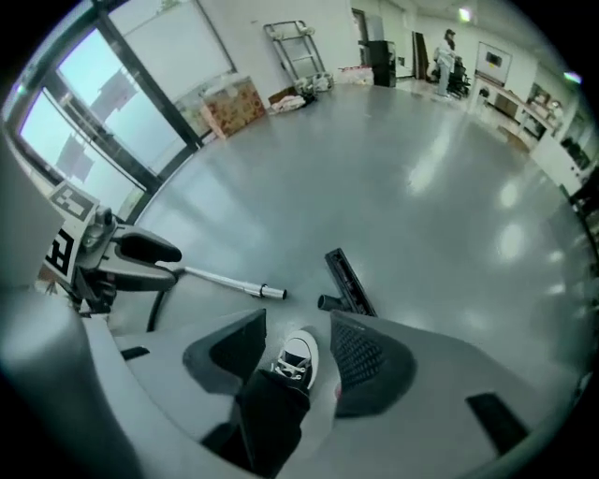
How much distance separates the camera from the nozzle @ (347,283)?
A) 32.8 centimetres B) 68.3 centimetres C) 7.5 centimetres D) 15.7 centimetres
A
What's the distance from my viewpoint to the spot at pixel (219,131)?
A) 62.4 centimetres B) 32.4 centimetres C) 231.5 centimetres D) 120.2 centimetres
D
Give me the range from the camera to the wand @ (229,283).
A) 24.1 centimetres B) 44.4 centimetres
B
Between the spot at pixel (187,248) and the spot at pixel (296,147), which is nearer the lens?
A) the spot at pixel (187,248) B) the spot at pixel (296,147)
A
